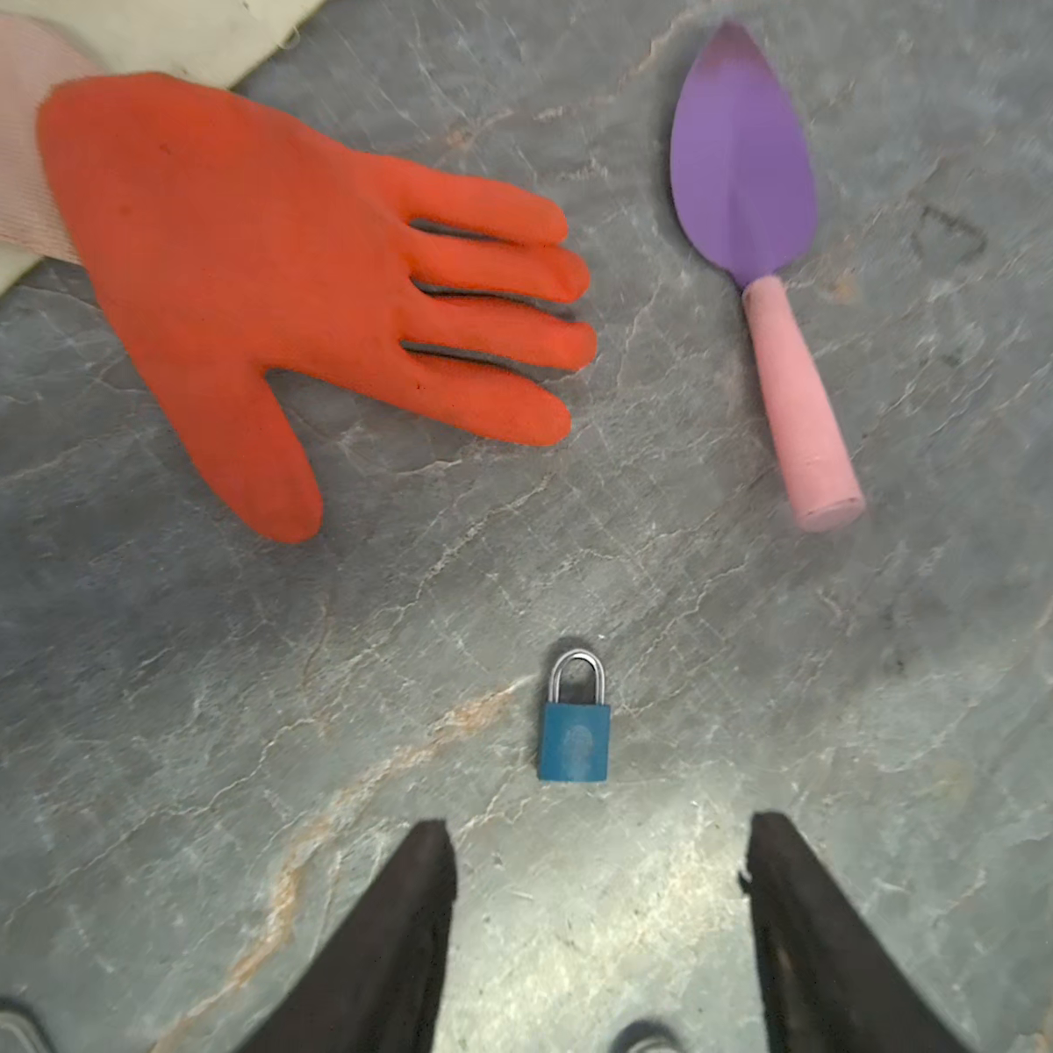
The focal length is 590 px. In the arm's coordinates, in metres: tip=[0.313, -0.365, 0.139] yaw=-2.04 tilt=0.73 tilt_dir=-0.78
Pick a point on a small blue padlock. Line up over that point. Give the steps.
Small blue padlock: at (575, 729)
Spot straight below the gripper: (493, 750)
Offset right in the picture ≈ 0.026 m
Offset up in the picture ≈ 0.008 m
Picture right, in the arm's axes = (cos(yaw), sin(yaw)) = (cos(-2.04), sin(-2.04)) = (-0.452, -0.892)
Picture up, in the arm's axes = (-sin(yaw), cos(yaw)) = (0.892, -0.452)
Move = offset right * picture right + offset up * picture up = 0.026 * (-0.452, -0.892) + 0.008 * (0.892, -0.452) = (-0.005, -0.027) m
New position = tip + move = (0.313, -0.365) + (-0.005, -0.027) = (0.308, -0.392) m
Length of the move = sqrt((-0.005)^2 + (-0.027)^2) = 0.027 m
Lined up before the move (within 0.02 m)? 0.027 >= 0.02, so no
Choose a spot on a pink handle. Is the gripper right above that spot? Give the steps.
Pink handle: at (799, 408)
Spot straight below the gripper: (493, 750)
Offset right in the picture ≈ 0.109 m
Offset up in the picture ≈ 0.118 m
Picture right, in the arm's axes = (cos(yaw), sin(yaw)) = (cos(-2.04), sin(-2.04)) = (-0.452, -0.892)
Picture up, in the arm's axes = (-sin(yaw), cos(yaw)) = (0.892, -0.452)
Move = offset right * picture right + offset up * picture up = 0.109 * (-0.452, -0.892) + 0.118 * (0.892, -0.452) = (0.056, -0.151) m
New position = tip + move = (0.313, -0.365) + (0.056, -0.151) = (0.369, -0.516) m
Length of the move = sqrt(0.056^2 + (-0.151)^2) = 0.161 m
Lined up (within 0.02 m)? 0.161 >= 0.02, so no
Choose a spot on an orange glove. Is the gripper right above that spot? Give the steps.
Orange glove: at (285, 273)
Spot straight below the gripper: (493, 750)
Offset right in the picture ≈ -0.076 m
Offset up in the picture ≈ 0.145 m
Picture right, in the arm's axes = (cos(yaw), sin(yaw)) = (cos(-2.04), sin(-2.04)) = (-0.452, -0.892)
Picture up, in the arm's axes = (-sin(yaw), cos(yaw)) = (0.892, -0.452)
Move = offset right * picture right + offset up * picture up = -0.076 * (-0.452, -0.892) + 0.145 * (0.892, -0.452) = (0.164, 0.002) m
New position = tip + move = (0.313, -0.365) + (0.164, 0.002) = (0.477, -0.363) m
Length of the move = sqrt(0.164^2 + 0.002^2) = 0.164 m
Lined up (within 0.02 m)? 0.164 >= 0.02, so no
